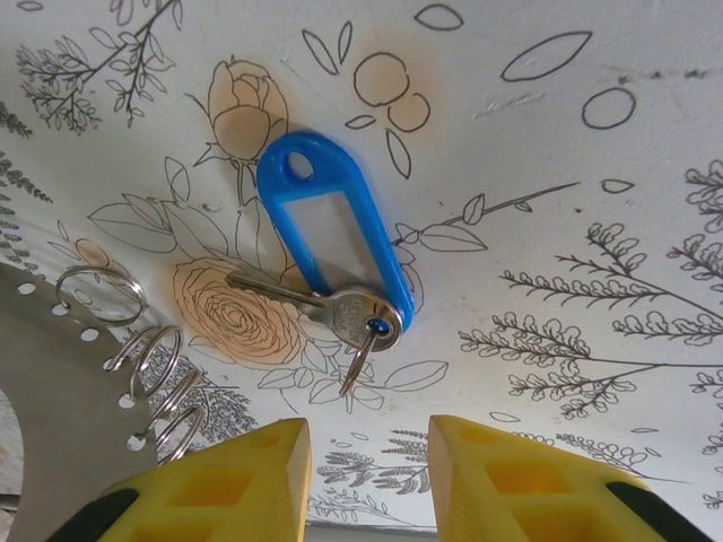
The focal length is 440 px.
### Would the blue key at pixel (333, 237) be farther from the viewpoint than the flowered table at pixel (565, 169)?
Yes

### Which one is less deep in the scene, the point at (133, 325) or the point at (53, 73)? Use a full sentence.
Comparing how far the point at (133, 325) and the point at (53, 73) are from the camera, the nearer is the point at (53, 73).

### How much distance separates the camera from the point at (560, 236)? Use a full sentence.
Relative to the camera, the point at (560, 236) sits at a depth of 2.9 inches.

